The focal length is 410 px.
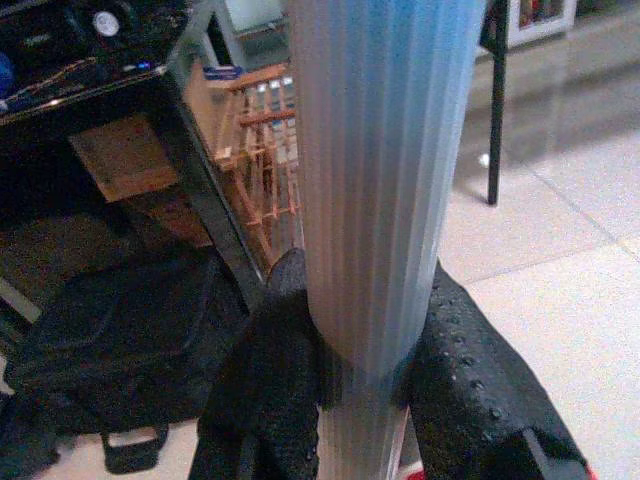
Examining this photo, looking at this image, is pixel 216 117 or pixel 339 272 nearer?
pixel 339 272

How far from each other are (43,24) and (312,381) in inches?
49.51

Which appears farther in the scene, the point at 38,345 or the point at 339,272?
the point at 38,345

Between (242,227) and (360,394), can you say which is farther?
(242,227)

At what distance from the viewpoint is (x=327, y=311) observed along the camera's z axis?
65mm

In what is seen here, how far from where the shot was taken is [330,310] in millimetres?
64

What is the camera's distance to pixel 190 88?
0.862 m

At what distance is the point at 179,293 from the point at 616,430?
2.888ft

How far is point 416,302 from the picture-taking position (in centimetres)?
6.2

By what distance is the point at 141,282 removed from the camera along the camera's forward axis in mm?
979

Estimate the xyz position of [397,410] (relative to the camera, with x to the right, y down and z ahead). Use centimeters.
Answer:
(1.5, 3.5, 7.9)

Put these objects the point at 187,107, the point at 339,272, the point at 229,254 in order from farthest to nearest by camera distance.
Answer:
the point at 229,254, the point at 187,107, the point at 339,272

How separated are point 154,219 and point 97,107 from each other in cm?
35.6

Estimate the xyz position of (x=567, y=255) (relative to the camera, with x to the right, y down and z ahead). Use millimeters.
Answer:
(618, 63, 1003)

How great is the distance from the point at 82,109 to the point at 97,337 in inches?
18.61

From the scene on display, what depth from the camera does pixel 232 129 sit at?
98.8 cm

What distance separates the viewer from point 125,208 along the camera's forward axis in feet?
3.302

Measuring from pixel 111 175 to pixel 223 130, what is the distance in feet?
0.902

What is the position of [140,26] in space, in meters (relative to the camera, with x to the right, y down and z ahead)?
(-0.412, -0.469, 0.938)

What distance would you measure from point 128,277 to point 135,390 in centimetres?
29.9

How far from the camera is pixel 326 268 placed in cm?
6.0

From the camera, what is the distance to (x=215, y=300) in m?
0.897

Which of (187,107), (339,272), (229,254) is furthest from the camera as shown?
(229,254)
